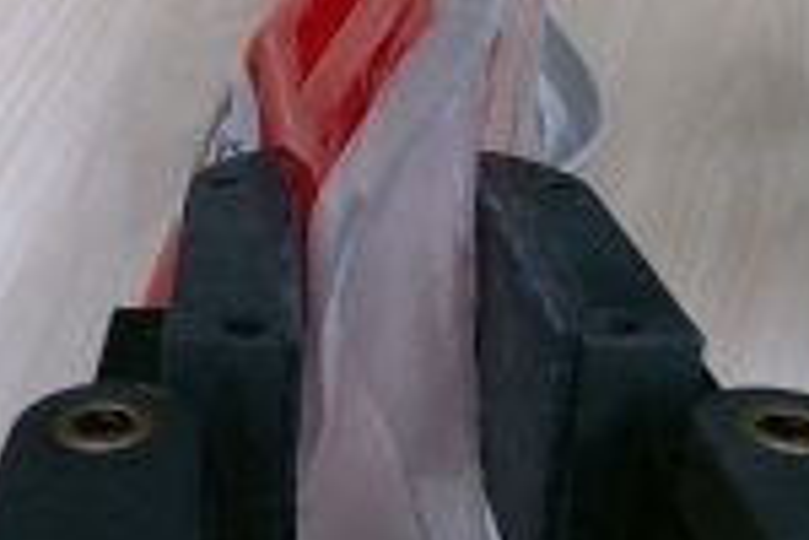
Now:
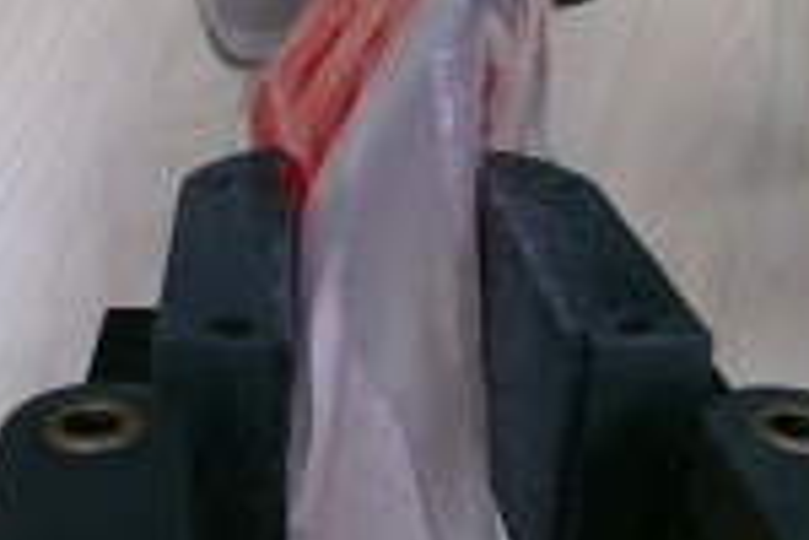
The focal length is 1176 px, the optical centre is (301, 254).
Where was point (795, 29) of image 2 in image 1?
out of view
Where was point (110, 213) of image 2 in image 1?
[133, 134]
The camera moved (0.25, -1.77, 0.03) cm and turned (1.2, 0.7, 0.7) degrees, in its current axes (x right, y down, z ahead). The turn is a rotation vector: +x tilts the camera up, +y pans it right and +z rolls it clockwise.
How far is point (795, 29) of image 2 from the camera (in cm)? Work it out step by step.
In image 1: out of view, so can't triangulate
Depth by eye ≈ 47.9 cm
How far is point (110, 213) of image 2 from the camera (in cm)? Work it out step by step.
In image 1: (133, 134)
Lens distortion: small
With the camera's turn undone = (133, 134) rotated by (-1.2, -0.7, -0.7) degrees = (117, 161)
Parallax in y = 161 - 213 = -52 px
Pixels from centre = 161 - 254 = -93 px
Depth = (focal length × move down - pixels from centre × move ahead) / parallax = (1176 × (-1.77) - (-93) × 0.03) / (-52) = (-2081.52 - (-2.79)) / (-52) = -2078.73 / (-52) = 40.0 cm
